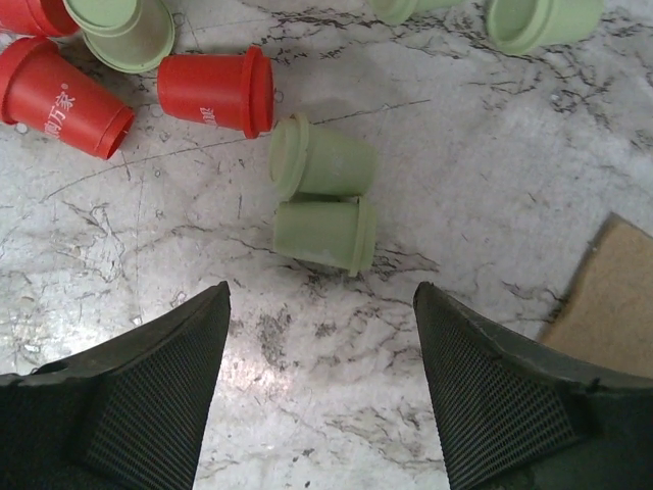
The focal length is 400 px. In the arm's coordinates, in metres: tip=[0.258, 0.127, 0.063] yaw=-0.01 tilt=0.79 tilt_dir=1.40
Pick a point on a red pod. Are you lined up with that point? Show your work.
Red pod: pixel (48, 96)
Going straight down, the gripper lands at: (300, 272)
Offset right in the image ~ -0.096 m
Offset up in the image ~ 0.074 m
Image right, in the arm's axes = (cos(yaw), sin(yaw)) = (cos(-0.01), sin(-0.01)) = (1.000, -0.010)
Image up, in the arm's axes = (-sin(yaw), cos(yaw)) = (0.010, 1.000)
Move = offset right * image right + offset up * image up = -0.096 * (1.000, -0.010) + 0.074 * (0.010, 1.000) = (-0.095, 0.075) m
Target = tip + move = (0.258, 0.127) + (-0.095, 0.075) = (0.163, 0.202) m
Distance to move = sqrt((-0.095)**2 + 0.075**2) = 0.121 m
Lined up (within 0.02 m)? 0.121 >= 0.02, so no
